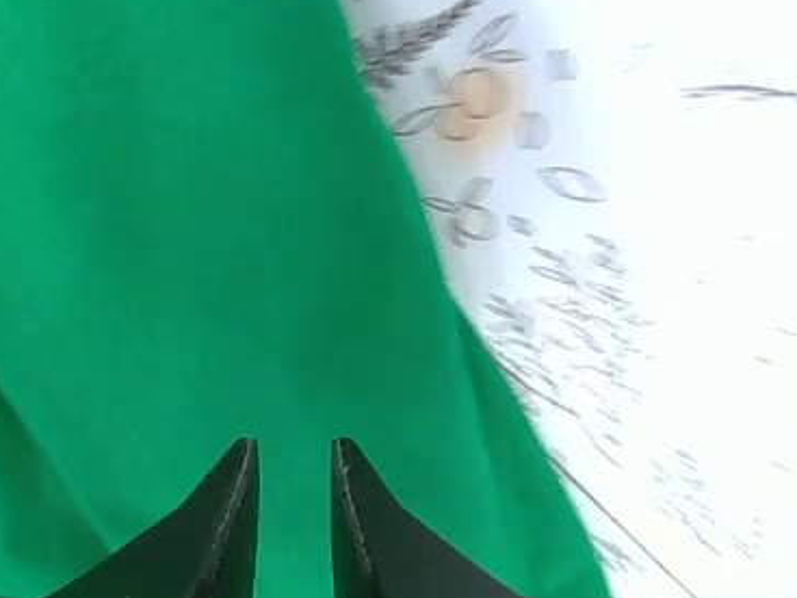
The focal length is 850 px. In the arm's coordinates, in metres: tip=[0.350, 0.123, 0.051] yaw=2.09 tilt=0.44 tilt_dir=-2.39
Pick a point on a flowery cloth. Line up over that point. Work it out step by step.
Flowery cloth: pixel (672, 53)
Spot straight below the gripper: (308, 378)
Offset right in the image ≈ 0.062 m
Offset up in the image ≈ 0.065 m
Image right, in the arm's axes = (cos(yaw), sin(yaw)) = (cos(2.09), sin(2.09)) = (-0.496, 0.868)
Image up, in the arm's axes = (-sin(yaw), cos(yaw)) = (-0.868, -0.496)
Move = offset right · image right + offset up · image up = 0.062 · (-0.496, 0.868) + 0.065 · (-0.868, -0.496) = (-0.087, 0.022) m
Target = tip + move = (0.350, 0.123) + (-0.087, 0.022) = (0.263, 0.145) m
Length of the move = √((-0.087)² + 0.022²) = 0.090 m
Lined up before the move (within 0.02 m)? 0.090 ≥ 0.02, so no
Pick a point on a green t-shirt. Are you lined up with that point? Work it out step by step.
Green t-shirt: pixel (11, 204)
Spot straight below the gripper: (308, 378)
Offset right in the image ≈ -0.059 m
Offset up in the image ≈ 0.035 m
Image right, in the arm's axes = (cos(yaw), sin(yaw)) = (cos(2.09), sin(2.09)) = (-0.496, 0.868)
Image up, in the arm's axes = (-sin(yaw), cos(yaw)) = (-0.868, -0.496)
Move = offset right · image right + offset up · image up = -0.059 · (-0.496, 0.868) + 0.035 · (-0.868, -0.496) = (-0.001, -0.069) m
Target = tip + move = (0.350, 0.123) + (-0.001, -0.069) = (0.349, 0.054) m
Length of the move = √((-0.001)² + (-0.069)²) = 0.069 m
Lined up (within 0.02 m)? 0.069 ≥ 0.02, so no
